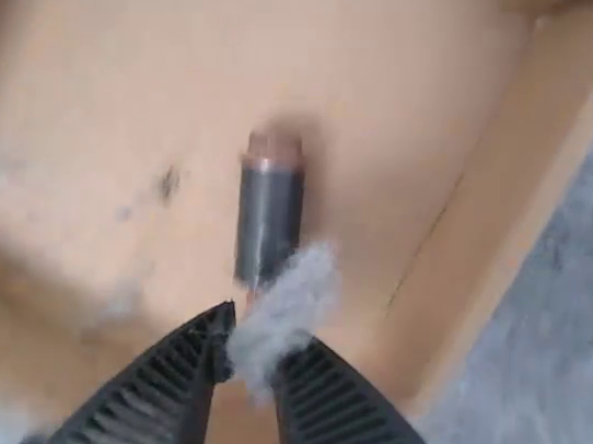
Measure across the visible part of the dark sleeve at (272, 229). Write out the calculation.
True span ≈ 1.9 cm
Edge pixels: (238, 227), (299, 231)
Span in the image = √((299 - 238)² + (231 - 227)²) = 61 px
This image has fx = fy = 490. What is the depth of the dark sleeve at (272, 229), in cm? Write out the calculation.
Distance = focal length · true span / span in the image = 490 · 1.9 / 61 = 15.3 cm
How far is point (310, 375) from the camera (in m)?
0.106
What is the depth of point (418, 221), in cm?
15.5
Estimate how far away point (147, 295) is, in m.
0.160
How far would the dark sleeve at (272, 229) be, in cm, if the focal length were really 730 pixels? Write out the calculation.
Distance = focal length · true span / span in the image = 730 · 1.9 / 61 = 22.7 cm
